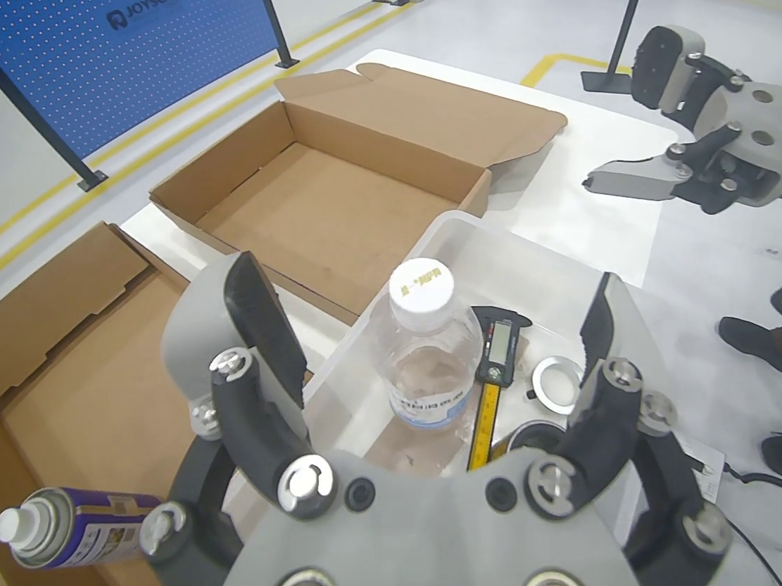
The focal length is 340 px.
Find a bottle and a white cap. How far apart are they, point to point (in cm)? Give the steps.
Bottle: at (429, 341), depth ≈ 16.5 cm
White cap: at (423, 284), depth ≈ 14.8 cm
Offset across the image ≈ 2.9 cm
Depth offset = 16.5 − 14.8 = 1.7 cm
Straight-line distance = √(offset across the image² + depth offset²) = √(2.9² + 1.7²) = 3.4 cm
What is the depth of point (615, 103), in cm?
187.3
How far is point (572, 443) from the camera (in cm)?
7.2
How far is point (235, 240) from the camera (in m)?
0.401
